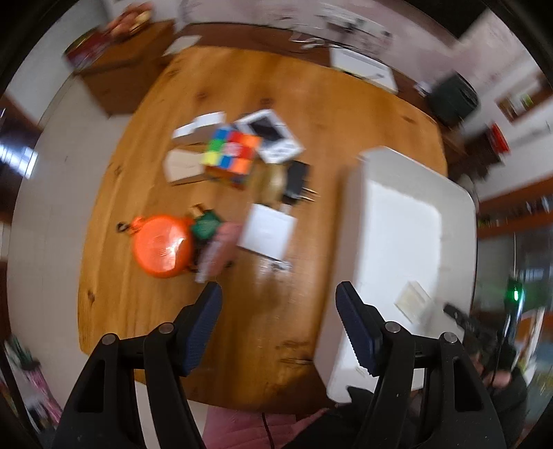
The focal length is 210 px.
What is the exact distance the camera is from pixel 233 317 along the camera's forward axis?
25.4cm

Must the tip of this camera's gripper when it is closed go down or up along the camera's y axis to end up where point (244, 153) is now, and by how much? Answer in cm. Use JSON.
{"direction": "up", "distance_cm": 12.5}

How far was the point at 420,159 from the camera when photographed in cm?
34.7

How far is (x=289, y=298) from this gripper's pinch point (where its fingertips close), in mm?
149

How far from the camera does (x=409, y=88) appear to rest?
808mm

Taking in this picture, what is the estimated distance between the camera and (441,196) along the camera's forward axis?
281 millimetres

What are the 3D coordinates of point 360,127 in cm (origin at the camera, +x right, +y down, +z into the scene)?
(15.1, -18.9, 33.3)

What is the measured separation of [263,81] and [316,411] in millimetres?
577

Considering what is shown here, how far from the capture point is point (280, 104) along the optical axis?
317 millimetres

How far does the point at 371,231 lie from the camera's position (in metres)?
0.298

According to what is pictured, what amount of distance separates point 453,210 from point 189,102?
0.511 meters

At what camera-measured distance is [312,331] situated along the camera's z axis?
26.5 cm

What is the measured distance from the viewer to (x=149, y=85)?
704 mm

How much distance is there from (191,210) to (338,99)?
33.1 centimetres

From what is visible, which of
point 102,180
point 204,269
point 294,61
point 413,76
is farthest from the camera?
point 413,76

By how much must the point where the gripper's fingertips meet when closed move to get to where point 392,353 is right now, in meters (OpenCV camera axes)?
(0.041, 0.009, -0.072)

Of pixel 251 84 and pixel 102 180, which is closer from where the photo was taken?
pixel 102 180

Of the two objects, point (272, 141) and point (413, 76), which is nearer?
point (272, 141)

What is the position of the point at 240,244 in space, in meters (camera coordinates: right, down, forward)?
(-0.042, 0.016, 0.241)

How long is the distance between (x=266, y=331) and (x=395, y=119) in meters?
0.465

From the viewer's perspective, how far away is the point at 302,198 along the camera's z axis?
0.292 m

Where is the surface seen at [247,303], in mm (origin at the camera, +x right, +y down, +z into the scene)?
(-39, 93, 260)

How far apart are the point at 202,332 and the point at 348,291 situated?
0.072 m

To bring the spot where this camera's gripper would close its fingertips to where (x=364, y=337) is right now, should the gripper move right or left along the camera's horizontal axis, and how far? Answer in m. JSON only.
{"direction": "right", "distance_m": 0.035}

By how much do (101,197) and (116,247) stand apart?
0.090 metres

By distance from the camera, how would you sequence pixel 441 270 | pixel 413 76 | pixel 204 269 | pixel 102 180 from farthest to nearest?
pixel 413 76, pixel 441 270, pixel 102 180, pixel 204 269

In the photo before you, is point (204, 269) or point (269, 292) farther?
point (269, 292)
